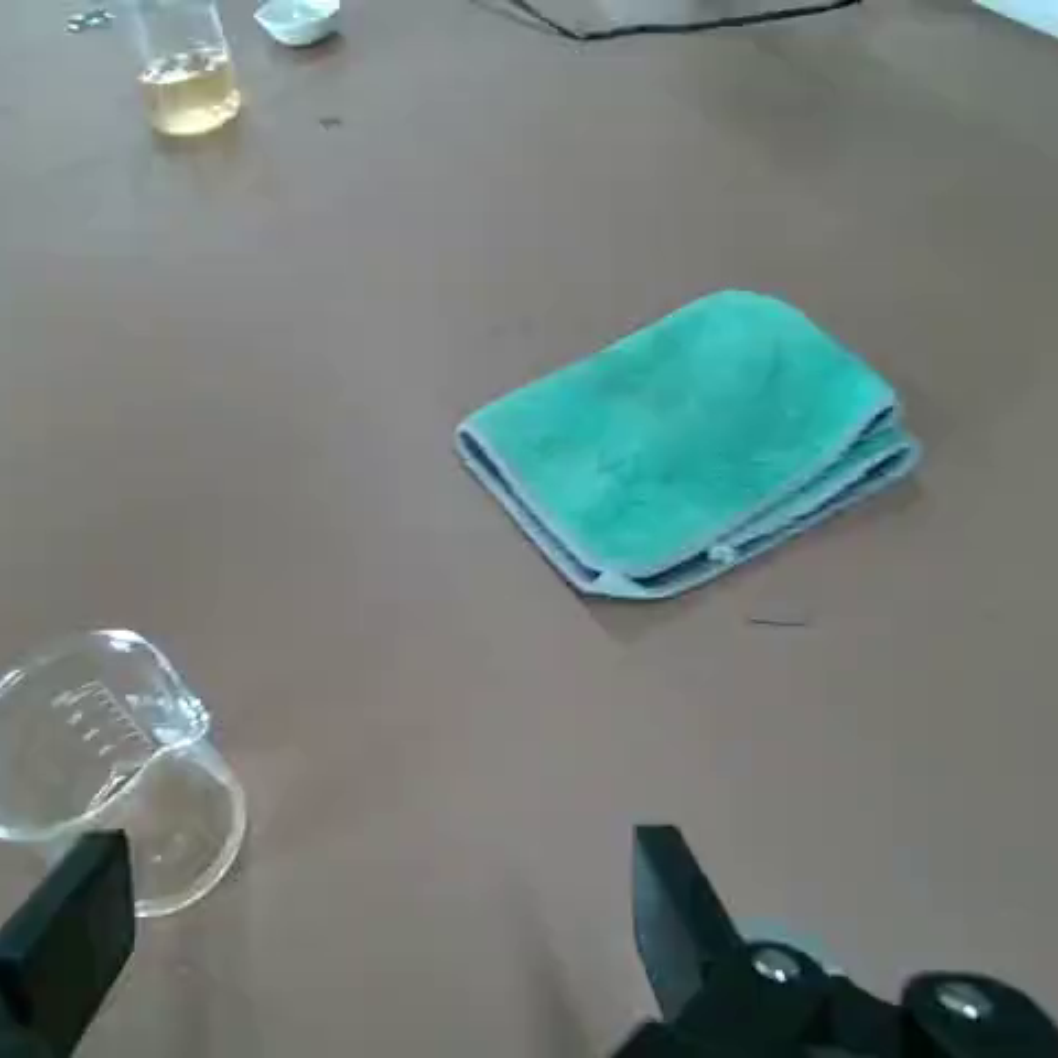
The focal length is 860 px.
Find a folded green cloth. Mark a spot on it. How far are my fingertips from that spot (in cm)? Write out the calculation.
Where the fingertips would meet: at (390, 831), depth ≈ 15.6 cm
Folded green cloth: at (693, 437), depth ≈ 33.0 cm
Forward = object depth - fingertip depth = 33.0 - 15.6 = 17.4 cm
Right of the fingertips ≈ 10.8 cm
Down from the fingertips ≈ -9.1 cm
Distance = √(forward² + right² + down²) = √(17.4² + 10.8² + (-9.1)²) = 22.4 cm
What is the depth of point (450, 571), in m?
0.33
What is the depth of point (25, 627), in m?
0.34
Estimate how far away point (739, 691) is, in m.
0.28
